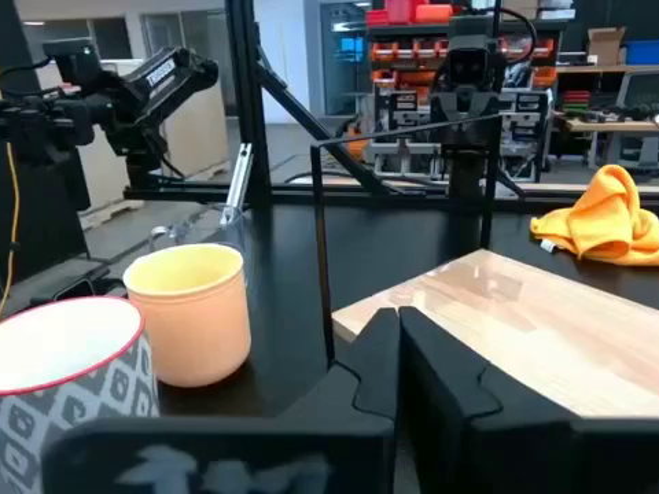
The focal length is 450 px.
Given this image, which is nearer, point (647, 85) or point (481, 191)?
point (481, 191)

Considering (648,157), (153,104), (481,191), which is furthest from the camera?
(648,157)

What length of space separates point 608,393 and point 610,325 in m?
0.081

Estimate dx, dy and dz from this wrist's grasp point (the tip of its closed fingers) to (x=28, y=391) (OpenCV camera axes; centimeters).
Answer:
(-14.2, 4.2, 8.2)

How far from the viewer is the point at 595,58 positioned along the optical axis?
3.435 meters

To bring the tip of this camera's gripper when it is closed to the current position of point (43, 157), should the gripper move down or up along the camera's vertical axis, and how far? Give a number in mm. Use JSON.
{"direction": "up", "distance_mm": 142}

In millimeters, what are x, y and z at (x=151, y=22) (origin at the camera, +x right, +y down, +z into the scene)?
(-1733, -2193, 4401)

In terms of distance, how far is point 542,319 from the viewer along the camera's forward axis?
0.328 metres

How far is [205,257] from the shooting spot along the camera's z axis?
37.1 centimetres

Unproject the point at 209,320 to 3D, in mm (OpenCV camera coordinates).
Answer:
(-86, 53, 324)

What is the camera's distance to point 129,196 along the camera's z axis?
2.828 ft

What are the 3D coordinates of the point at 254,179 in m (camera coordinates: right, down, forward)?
(-0.128, -0.117, 0.774)

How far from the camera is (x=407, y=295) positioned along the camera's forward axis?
14.83 inches

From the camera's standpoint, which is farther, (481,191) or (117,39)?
(117,39)

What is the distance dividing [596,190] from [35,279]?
2.655m

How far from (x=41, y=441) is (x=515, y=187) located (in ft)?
2.277

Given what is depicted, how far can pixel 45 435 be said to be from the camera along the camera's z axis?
7.84 inches

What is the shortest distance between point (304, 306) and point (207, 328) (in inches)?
5.59

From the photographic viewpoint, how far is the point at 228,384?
350 millimetres

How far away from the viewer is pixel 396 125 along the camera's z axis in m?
2.264

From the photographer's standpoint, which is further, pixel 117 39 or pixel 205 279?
pixel 117 39

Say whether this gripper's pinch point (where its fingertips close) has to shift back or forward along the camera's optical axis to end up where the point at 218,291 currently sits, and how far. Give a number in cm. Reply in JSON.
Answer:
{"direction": "forward", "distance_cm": 21.6}

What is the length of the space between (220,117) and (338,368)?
12.688ft

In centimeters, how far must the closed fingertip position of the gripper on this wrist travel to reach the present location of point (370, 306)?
25.7

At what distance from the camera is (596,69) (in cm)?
325.0

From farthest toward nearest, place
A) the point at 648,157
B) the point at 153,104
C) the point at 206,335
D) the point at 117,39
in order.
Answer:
1. the point at 117,39
2. the point at 648,157
3. the point at 153,104
4. the point at 206,335

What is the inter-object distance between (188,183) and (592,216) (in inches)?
26.92
